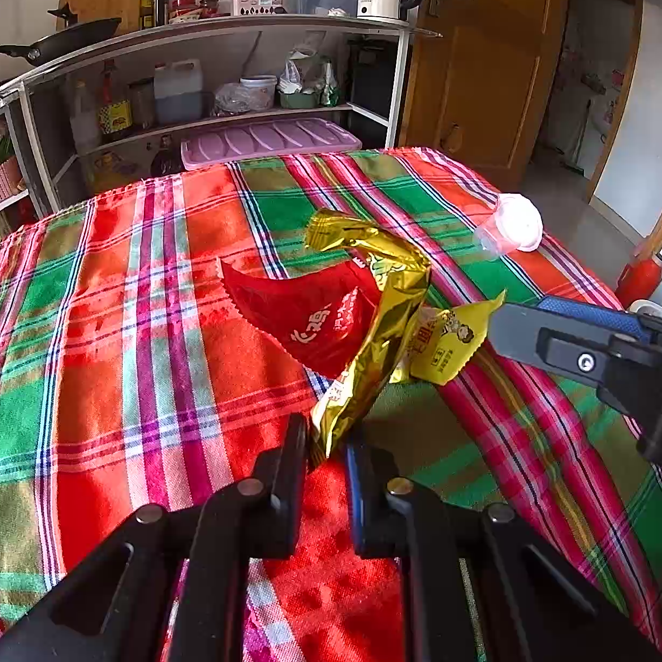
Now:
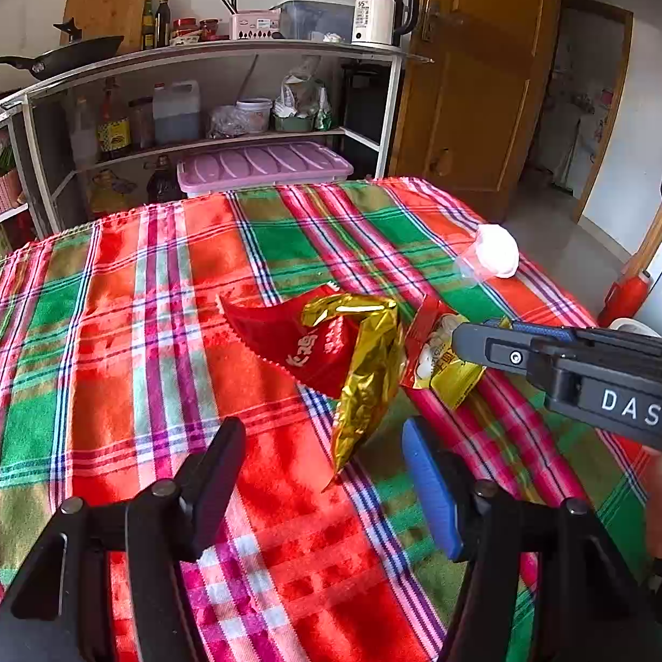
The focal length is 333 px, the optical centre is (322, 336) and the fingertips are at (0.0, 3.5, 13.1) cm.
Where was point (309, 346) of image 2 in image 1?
[319, 323]
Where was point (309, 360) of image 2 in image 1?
[317, 338]
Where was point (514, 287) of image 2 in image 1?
[537, 262]
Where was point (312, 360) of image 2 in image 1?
[320, 337]
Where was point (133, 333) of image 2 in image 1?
[125, 313]
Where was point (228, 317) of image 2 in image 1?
[229, 289]
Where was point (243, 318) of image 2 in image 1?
[249, 288]
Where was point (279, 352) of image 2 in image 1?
[286, 327]
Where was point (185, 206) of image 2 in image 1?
[183, 178]
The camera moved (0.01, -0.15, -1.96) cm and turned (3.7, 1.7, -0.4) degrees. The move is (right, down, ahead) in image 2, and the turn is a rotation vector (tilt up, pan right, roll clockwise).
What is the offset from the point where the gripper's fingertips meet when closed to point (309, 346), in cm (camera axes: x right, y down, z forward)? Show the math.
Match in image 1: (319, 323)
Lens distortion: small
Without the rotation = (319, 323) rotated by (-3.7, -1.7, 0.4) degrees = (309, 344)
Parallax in y = 344 − 346 = -2 px, too small to triangulate
Depth ≈ 14.8 cm
Right of the camera = (x − centre x) × depth / focal length = (309 − 322) × 14.8 / 333 = -0.6 cm
Down from the camera = (y − centre y) × depth / focal length = (346 − 336) × 14.8 / 333 = 0.4 cm
From the fingertips = (right, down, depth) − fingertips = (-0.6, 0.4, 14.8) − (0.0, 3.5, 13.1) = (-0.6, -3.1, 1.7) cm
Would the fingertips close on that exact spot? no
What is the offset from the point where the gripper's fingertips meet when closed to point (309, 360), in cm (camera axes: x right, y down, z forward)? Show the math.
Match in image 1: (317, 338)
Lens distortion: small
Without the rotation = (317, 338) rotated by (-3.7, -1.7, 0.4) degrees = (307, 359)
Parallax in x = 307 − 309 = -2 px, too small to triangulate
Depth ≈ 14.4 cm
Right of the camera = (x − centre x) × depth / focal length = (309 − 322) × 14.4 / 333 = -0.6 cm
Down from the camera = (y − centre y) × depth / focal length = (360 − 336) × 14.4 / 333 = 1.0 cm
From the fingertips = (right, down, depth) − fingertips = (-0.6, 1.0, 14.4) − (0.0, 3.5, 13.1) = (-0.6, -2.5, 1.3) cm
Would the fingertips close on that exact spot? no
